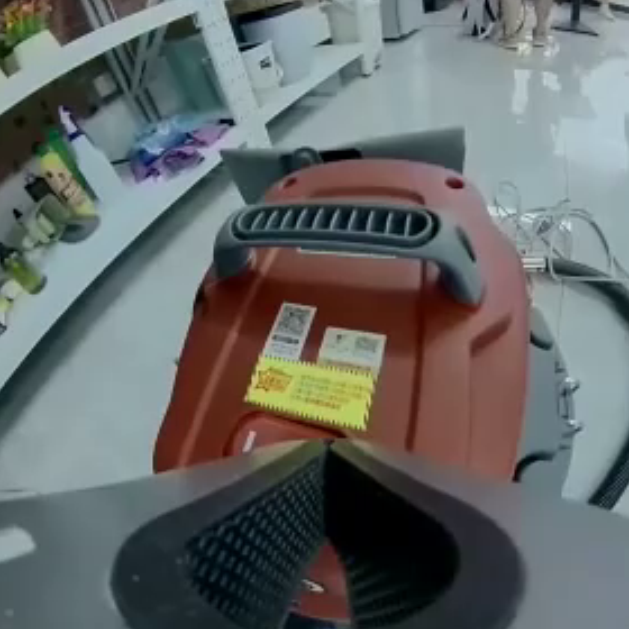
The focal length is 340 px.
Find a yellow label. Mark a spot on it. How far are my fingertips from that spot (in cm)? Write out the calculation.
Where the fingertips would meet: pixel (312, 440), depth ≈ 10.7 cm
Yellow label: pixel (333, 396), depth ≈ 14.6 cm
Forward = object depth - fingertip depth = 14.6 - 10.7 = 3.9 cm
Right of the fingertips ≈ 0.7 cm
Down from the fingertips ≈ -0.1 cm
Distance = √(forward² + right² + down²) = √(3.9² + 0.7² + (-0.1)²) = 4.0 cm
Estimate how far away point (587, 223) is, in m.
0.70
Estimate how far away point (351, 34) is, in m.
1.50
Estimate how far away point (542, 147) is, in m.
0.94
